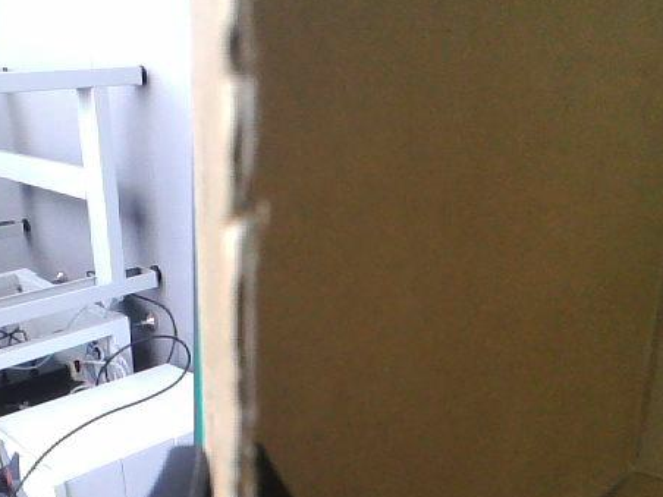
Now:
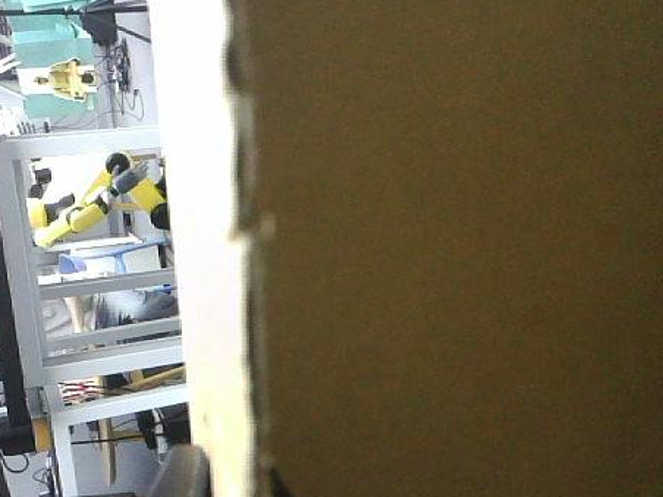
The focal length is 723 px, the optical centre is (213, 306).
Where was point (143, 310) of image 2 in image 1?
out of view
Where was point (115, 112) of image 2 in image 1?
out of view
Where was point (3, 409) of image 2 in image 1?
out of view
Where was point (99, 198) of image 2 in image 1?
out of view
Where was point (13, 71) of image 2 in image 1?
out of view
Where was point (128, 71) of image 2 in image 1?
out of view
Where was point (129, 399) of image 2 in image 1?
out of view
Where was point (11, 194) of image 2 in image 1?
out of view
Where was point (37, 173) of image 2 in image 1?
out of view
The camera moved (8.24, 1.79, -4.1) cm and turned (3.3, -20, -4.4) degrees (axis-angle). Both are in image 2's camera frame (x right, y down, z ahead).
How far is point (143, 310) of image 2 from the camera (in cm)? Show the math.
In image 1: out of view, so can't triangulate
Depth ~ 382.7 cm
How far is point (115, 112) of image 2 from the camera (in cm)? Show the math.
In image 1: out of view, so can't triangulate
Depth ~ 429.2 cm
